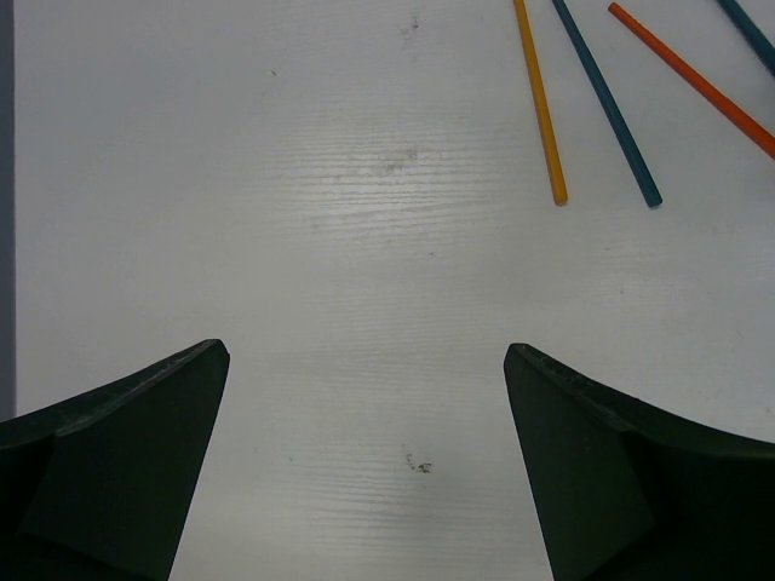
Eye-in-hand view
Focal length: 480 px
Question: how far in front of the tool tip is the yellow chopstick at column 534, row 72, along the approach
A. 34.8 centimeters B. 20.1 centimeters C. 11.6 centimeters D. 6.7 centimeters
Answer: B

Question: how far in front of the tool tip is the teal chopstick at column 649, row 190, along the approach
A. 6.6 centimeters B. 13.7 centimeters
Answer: B

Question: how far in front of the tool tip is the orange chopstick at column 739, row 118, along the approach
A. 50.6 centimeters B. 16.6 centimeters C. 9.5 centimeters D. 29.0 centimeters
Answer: B

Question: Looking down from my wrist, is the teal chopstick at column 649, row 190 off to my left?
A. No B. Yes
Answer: A

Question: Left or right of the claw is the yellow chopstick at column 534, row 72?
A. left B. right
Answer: B

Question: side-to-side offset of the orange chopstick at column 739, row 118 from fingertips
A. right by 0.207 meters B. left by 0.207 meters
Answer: A

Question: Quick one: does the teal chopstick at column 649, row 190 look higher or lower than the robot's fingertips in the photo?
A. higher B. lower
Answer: A

